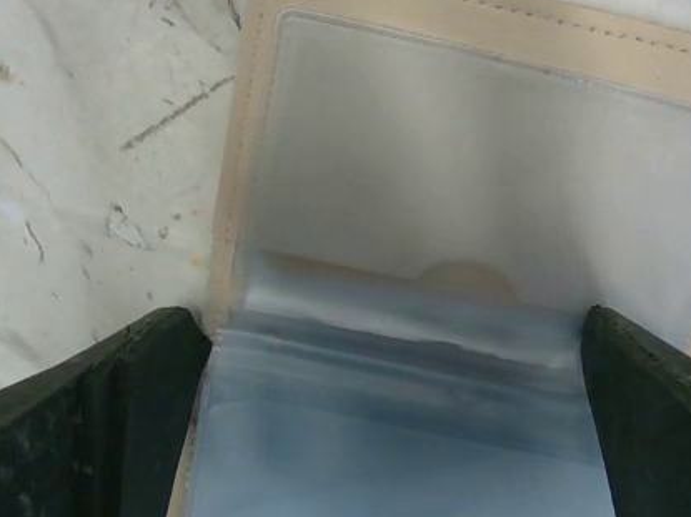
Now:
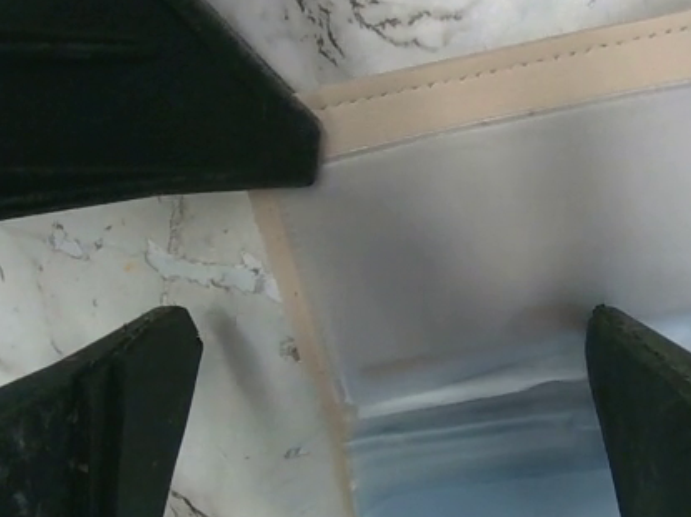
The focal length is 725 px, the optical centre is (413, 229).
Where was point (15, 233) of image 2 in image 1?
[64, 210]
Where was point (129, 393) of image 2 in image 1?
on the gripper
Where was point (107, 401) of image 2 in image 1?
on the gripper
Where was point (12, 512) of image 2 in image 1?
on the gripper
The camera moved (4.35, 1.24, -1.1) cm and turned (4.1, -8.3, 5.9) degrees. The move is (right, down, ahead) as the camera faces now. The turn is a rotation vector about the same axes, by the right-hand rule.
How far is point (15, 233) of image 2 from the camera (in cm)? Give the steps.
Match in image 1: (64, 210)
Lens distortion: small
Without the rotation = (64, 210) rotated by (-4.1, 8.3, -5.9) degrees = (187, 290)
Disparity in x = 187 - 15 = 172 px
Pixels from centre = 187 - 413 = -226 px
Depth = (focal length * move right - pixels from centre * move ahead) / disparity = (725 * 4.35 - (-226) * (-1.1)) / 172 = (3153.75 - 248.6) / 172 = 2905.15 / 172 = 16.9 cm
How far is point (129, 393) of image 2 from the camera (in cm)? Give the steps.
Match in image 1: it moves with the camera, so can't triangulate
Depth by eye ≈ 11.4 cm
